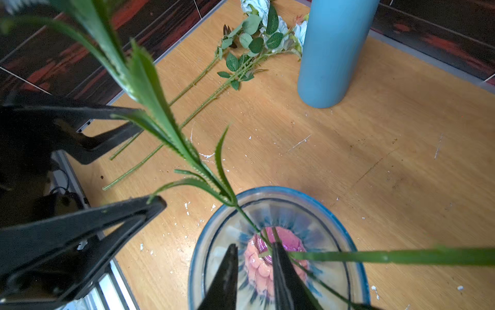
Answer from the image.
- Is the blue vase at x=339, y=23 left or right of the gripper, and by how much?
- 11.3cm to the right
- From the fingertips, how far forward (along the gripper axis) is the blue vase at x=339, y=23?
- 20.9cm
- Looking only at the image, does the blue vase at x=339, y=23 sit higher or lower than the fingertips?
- higher
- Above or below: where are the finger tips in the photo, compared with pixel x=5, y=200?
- below
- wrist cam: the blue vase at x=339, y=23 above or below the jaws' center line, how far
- 12.9cm up
